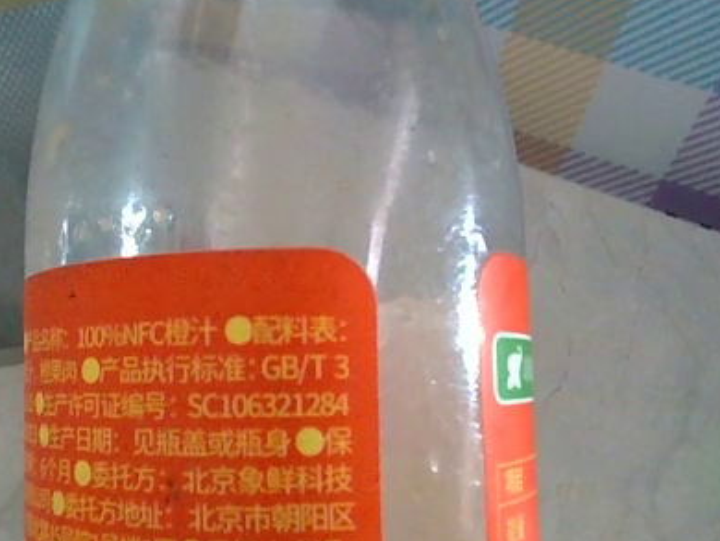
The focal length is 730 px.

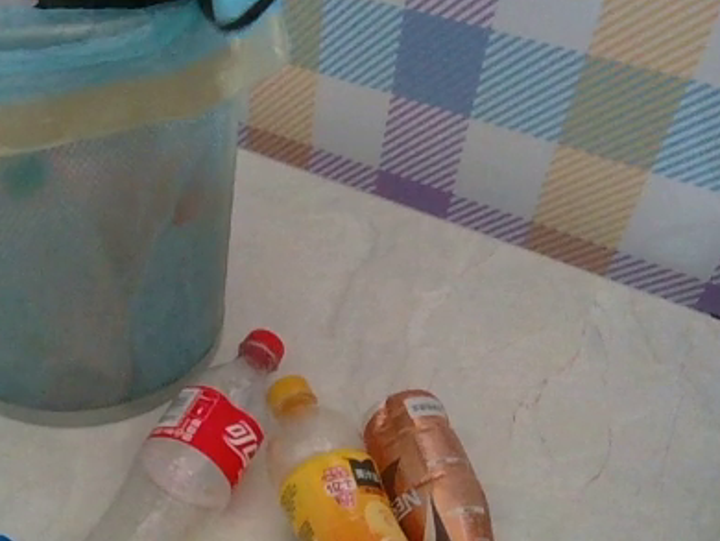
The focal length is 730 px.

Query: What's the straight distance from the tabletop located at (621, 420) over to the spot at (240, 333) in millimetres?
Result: 296
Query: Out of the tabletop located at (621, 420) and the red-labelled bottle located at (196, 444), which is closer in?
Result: red-labelled bottle
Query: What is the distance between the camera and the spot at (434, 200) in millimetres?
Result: 821
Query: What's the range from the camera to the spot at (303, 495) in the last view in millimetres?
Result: 403
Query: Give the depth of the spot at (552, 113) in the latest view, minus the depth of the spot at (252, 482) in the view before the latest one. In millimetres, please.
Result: 658
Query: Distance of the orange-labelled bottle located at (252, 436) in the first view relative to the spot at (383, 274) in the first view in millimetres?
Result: 19
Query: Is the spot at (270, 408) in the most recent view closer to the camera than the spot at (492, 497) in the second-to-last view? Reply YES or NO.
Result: NO
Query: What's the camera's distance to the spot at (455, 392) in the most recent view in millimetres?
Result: 553
